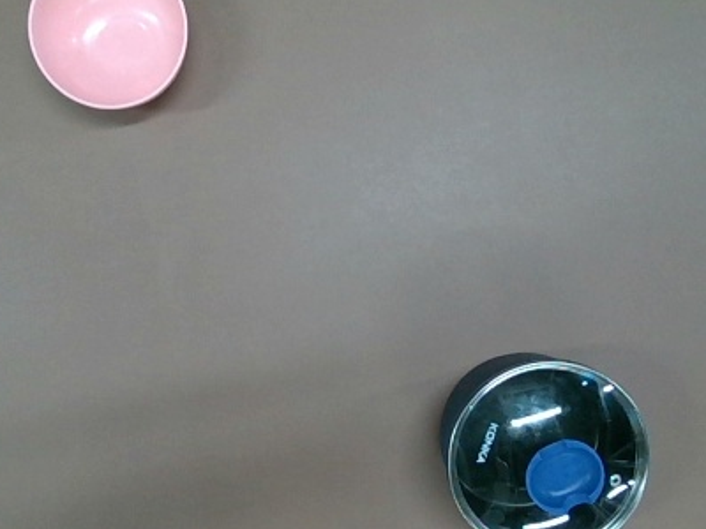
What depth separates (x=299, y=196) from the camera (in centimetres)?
64.9

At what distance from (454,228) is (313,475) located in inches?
10.78

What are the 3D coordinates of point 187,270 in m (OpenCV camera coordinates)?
(-0.157, 0.007, 0.649)

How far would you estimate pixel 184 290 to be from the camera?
2.128 feet

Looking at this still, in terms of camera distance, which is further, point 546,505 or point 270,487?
point 270,487

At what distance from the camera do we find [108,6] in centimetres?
63.5

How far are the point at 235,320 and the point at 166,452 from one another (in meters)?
0.147

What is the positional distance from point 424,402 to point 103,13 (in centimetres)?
46.7

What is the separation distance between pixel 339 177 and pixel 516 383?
0.815ft

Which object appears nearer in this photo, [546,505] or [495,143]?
[546,505]

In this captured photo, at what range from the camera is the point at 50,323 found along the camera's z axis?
649mm

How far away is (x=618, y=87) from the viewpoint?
2.131 ft

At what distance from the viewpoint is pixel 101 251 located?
64.8cm

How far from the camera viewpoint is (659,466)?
65.3cm

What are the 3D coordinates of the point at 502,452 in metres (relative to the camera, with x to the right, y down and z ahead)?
(0.123, 0.156, 0.555)

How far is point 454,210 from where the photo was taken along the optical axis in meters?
0.649

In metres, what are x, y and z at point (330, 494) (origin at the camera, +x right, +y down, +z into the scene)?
(-0.022, 0.225, 0.651)

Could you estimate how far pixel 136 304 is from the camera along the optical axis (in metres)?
0.649

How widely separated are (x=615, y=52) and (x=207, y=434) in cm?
52.6

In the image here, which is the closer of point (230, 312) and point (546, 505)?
point (546, 505)

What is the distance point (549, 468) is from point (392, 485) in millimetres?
169
